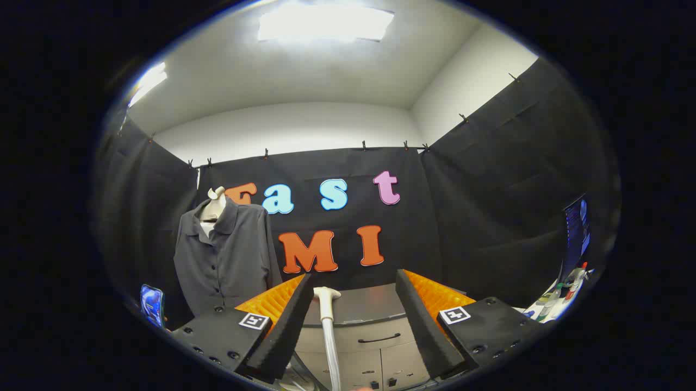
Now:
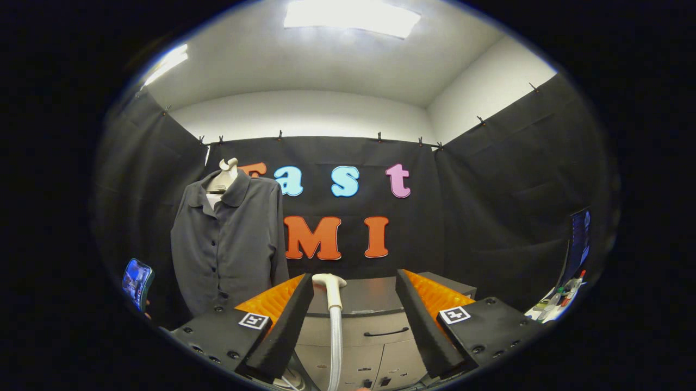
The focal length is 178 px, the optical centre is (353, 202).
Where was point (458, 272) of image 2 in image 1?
[457, 271]
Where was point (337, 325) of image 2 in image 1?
[330, 334]
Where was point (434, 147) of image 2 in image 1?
[420, 150]
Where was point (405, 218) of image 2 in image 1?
[397, 224]
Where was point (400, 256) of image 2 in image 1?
[396, 262]
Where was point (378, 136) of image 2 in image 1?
[363, 144]
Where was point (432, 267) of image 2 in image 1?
[429, 272]
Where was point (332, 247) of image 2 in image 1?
[328, 259]
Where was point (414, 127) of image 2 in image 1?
[399, 131]
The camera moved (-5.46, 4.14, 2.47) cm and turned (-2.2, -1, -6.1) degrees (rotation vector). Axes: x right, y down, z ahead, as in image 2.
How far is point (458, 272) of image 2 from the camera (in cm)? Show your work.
Same point in image 1: (457, 271)
Lens distortion: too large to triangulate
Estimated depth ≈ 113.9 cm
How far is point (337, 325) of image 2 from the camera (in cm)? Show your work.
Same point in image 1: (330, 334)
Lens distortion: too large to triangulate
Estimated depth ≈ 28.5 cm
